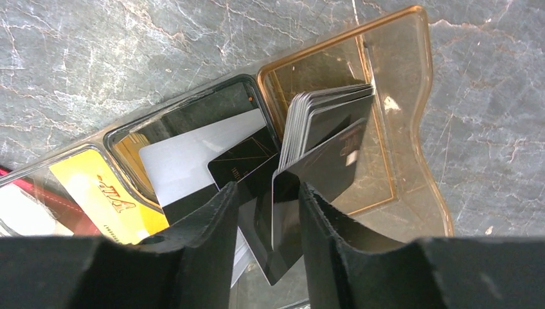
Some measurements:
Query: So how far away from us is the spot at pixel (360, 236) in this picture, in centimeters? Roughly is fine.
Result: 8
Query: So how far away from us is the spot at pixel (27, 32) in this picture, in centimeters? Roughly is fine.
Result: 17
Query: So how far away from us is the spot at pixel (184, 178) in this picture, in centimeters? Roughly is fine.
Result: 16
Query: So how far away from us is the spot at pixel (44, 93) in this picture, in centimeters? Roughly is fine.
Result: 18
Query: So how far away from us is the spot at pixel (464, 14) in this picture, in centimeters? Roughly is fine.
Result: 18
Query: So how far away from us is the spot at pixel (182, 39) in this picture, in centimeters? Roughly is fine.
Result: 18
